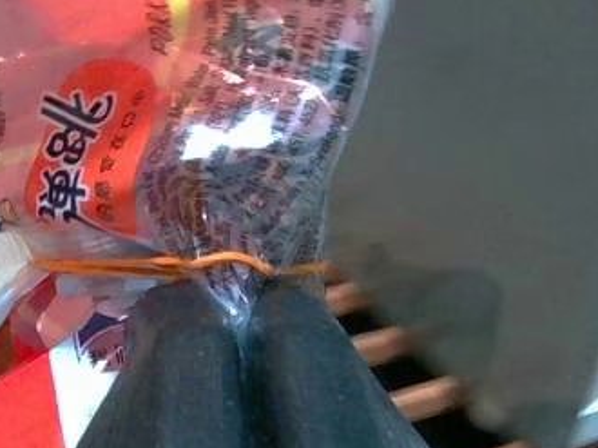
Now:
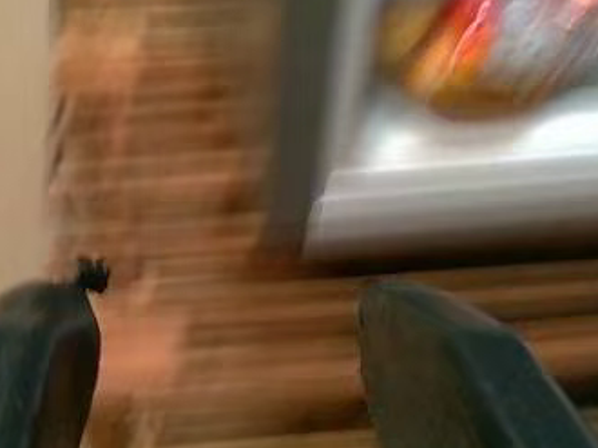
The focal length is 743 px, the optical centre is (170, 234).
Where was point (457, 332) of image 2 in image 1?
on the gripper
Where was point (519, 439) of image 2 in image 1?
on the gripper
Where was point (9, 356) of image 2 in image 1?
on the gripper
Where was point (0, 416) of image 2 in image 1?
on the gripper
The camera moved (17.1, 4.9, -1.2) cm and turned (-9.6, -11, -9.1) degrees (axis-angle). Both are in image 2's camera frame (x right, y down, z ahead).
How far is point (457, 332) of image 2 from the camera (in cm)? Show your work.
Same point in image 1: it moves with the camera, so can't triangulate
Estimated depth ≈ 7.4 cm
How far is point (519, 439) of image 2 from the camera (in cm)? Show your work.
Same point in image 1: it moves with the camera, so can't triangulate
Estimated depth ≈ 6.2 cm
